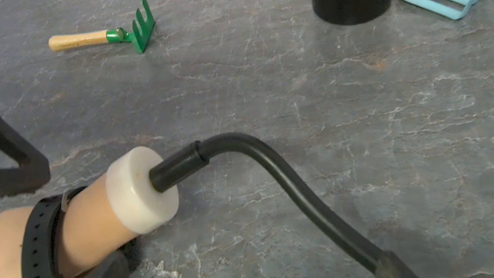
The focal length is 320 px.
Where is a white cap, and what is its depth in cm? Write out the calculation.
Pixel: (145, 208)
Opposite edges: (120, 157), (162, 224)
Span in pixels = sqrt((162 - 120)**2 + (224 - 157)**2) = 79 px
True span ~ 4.5 cm
Distance = focal length * true span / span in pixels = 320 * 4.5 / 79 = 18.2 cm
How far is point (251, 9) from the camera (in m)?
0.432
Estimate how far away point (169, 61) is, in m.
0.395
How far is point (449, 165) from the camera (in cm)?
22.9
